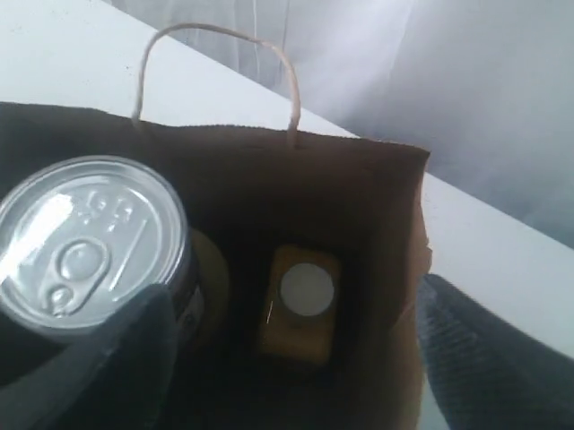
- Give me the range from the camera to the surface at (x=513, y=175). Roughly is fine. Say it as you would aloud.
- five hundred sixty-six millimetres
- In this image, is the surface at (x=209, y=138) over 520 millimetres away from the camera? Write 1 for yes and 0 for no.
- 0
- Estimate how far from the lens the surface at (x=392, y=106) is. Roughly is fine. Say it as you would aloud.
- five hundred eighty-six millimetres
- Please tell me the depth of the yellow-grain bottle at pixel (x=291, y=336) as seen from the camera. Roughly is fine. Say it as you would aloud.
- two hundred ninety-seven millimetres
- Can you tell me which is farther away, the surface at (x=370, y=90) or the surface at (x=92, y=277)?
- the surface at (x=370, y=90)
- Depth to the surface at (x=466, y=248), please. Roughly is fine. Say it as you would aloud.
- four hundred ninety-one millimetres
- Report the depth value at the surface at (x=394, y=13). Roughly is fine. Say it as you would aloud.
- four hundred eighty-six millimetres
